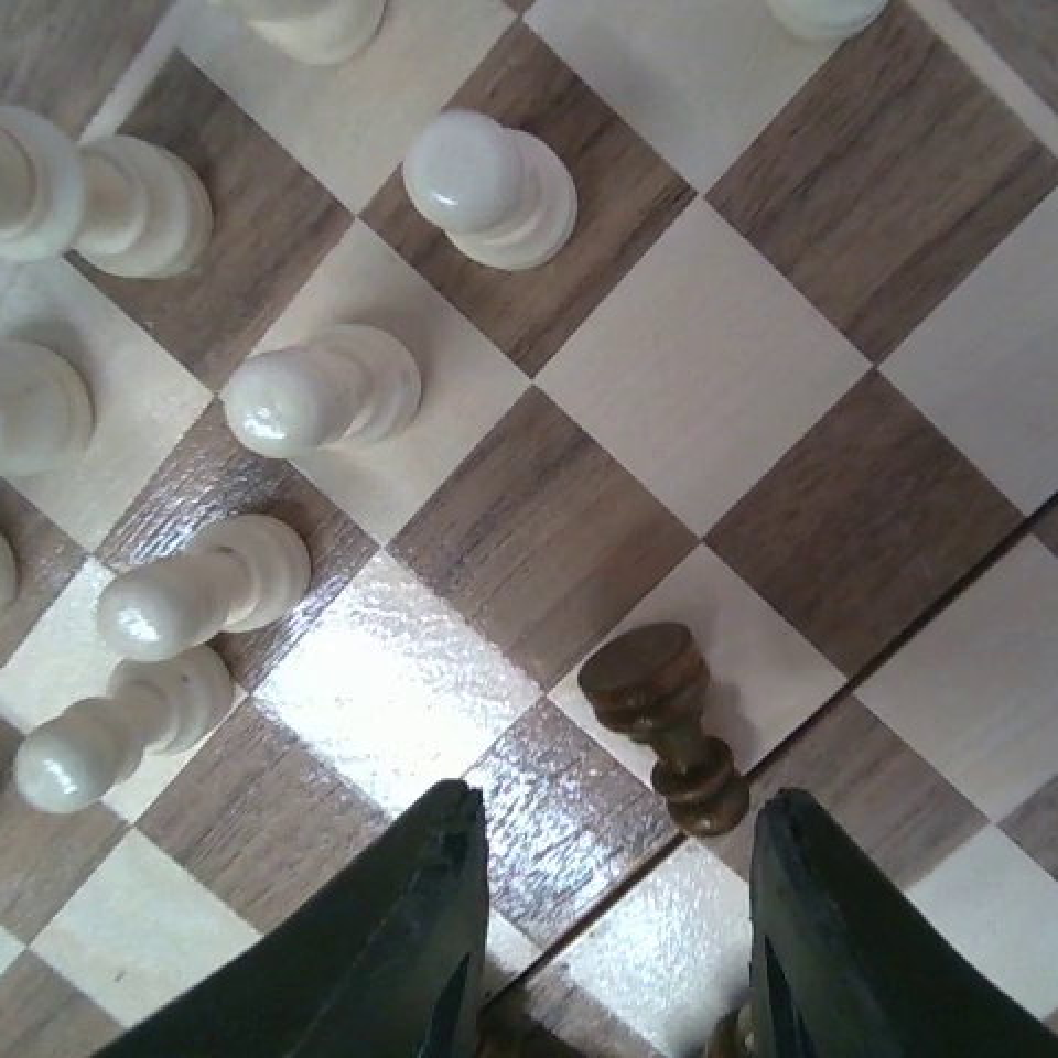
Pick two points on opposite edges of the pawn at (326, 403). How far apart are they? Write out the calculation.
Physical span ≈ 1.1 cm
Opposite edges: (305, 347), (342, 446)
Span in pixels = √((342 − 305)² + (446 − 347)²) = 106 px
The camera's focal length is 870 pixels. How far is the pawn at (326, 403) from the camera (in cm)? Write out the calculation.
Depth = focal length × physical span / span in pixels = 870 × 1.1 / 106 = 9.0 cm
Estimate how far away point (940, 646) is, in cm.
11.3
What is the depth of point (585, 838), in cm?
12.4
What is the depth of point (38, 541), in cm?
12.1
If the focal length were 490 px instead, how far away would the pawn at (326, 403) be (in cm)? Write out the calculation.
Depth = focal length × physical span / span in pixels = 490 × 1.1 / 106 = 5.1 cm
